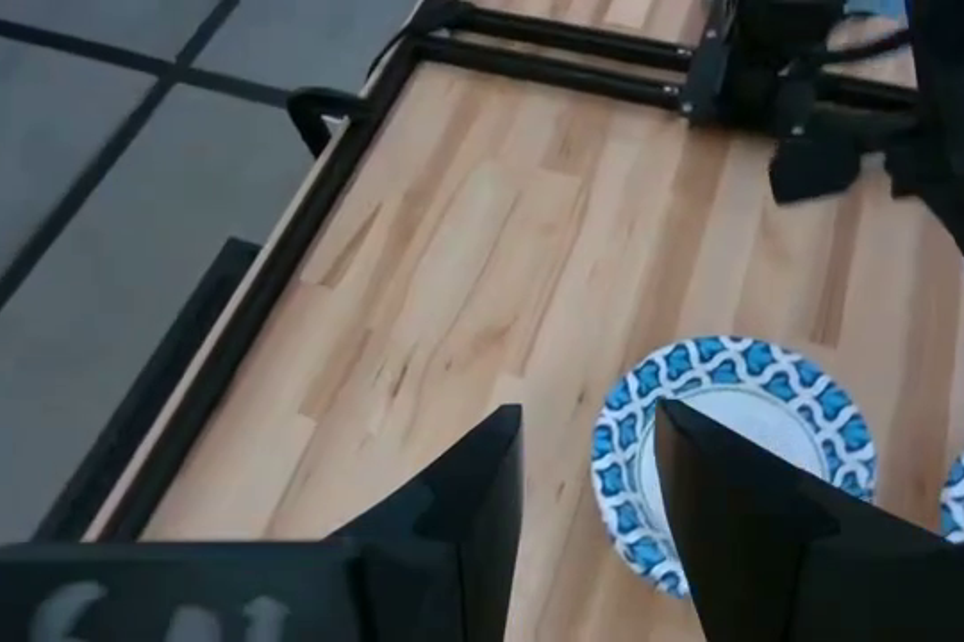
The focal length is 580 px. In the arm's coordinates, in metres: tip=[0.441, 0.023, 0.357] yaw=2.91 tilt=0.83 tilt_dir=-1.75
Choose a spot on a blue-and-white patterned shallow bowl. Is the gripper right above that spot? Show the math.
Blue-and-white patterned shallow bowl: pixel (738, 373)
Going straight down, the gripper lands at: (573, 576)
Error right in the image ≈ 0.128 m
Error up in the image ≈ 0.136 m
Image right, in the arm's axes = (cos(yaw), sin(yaw)) = (cos(2.91), sin(2.91)) = (-0.973, 0.230)
Image up, in the arm's axes = (-sin(yaw), cos(yaw)) = (-0.230, -0.973)
Move = error right × image right + error up × image up = 0.128 × (-0.973, 0.230) + 0.136 × (-0.230, -0.973) = (-0.156, -0.103) m
Goal = tip + move = (0.441, 0.023) + (-0.156, -0.103) = (0.285, -0.080) m
Distance to move = √((-0.156)² + (-0.103)²) = 0.187 m
Lined up (within 0.02 m)? 0.187 ≥ 0.02, so no
